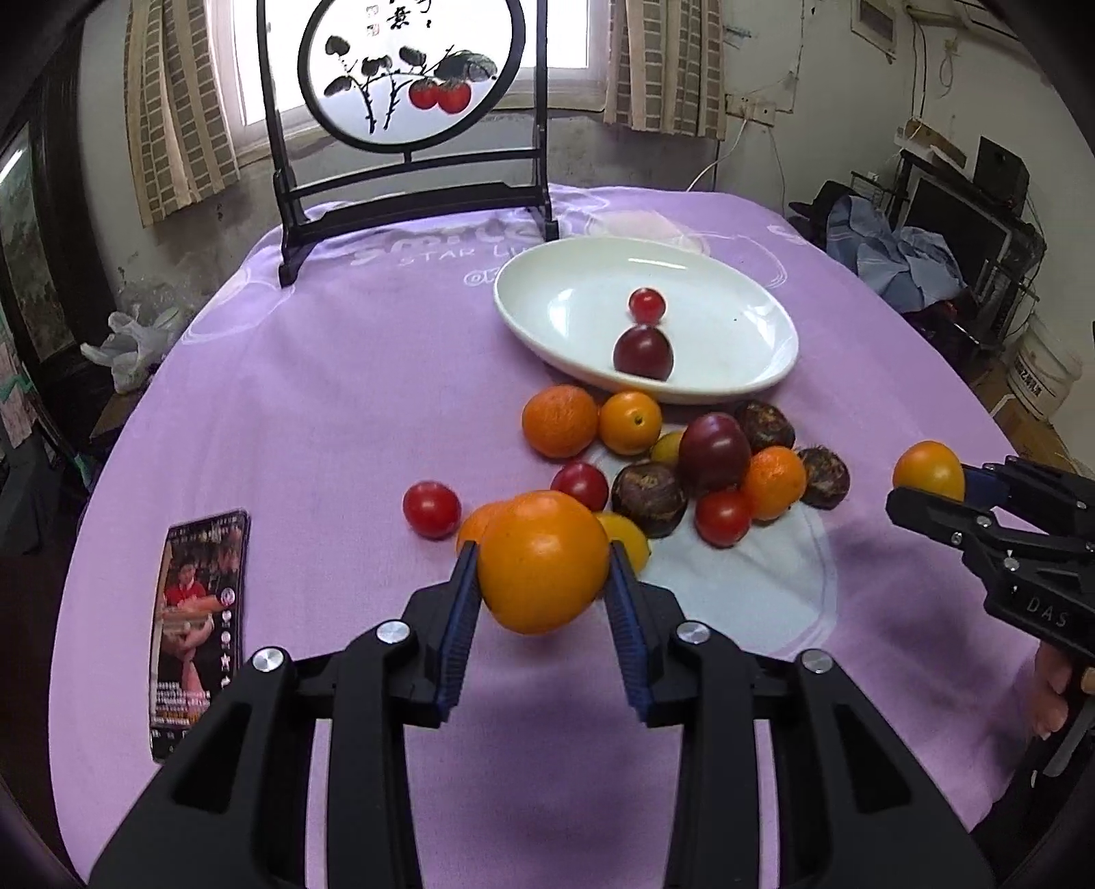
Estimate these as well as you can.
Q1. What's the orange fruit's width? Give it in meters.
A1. 0.035 m

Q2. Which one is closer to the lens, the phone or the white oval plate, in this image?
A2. the phone

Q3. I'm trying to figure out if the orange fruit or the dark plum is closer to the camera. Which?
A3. the orange fruit

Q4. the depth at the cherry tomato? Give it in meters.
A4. 0.321 m

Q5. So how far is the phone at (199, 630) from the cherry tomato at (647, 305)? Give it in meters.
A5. 0.383 m

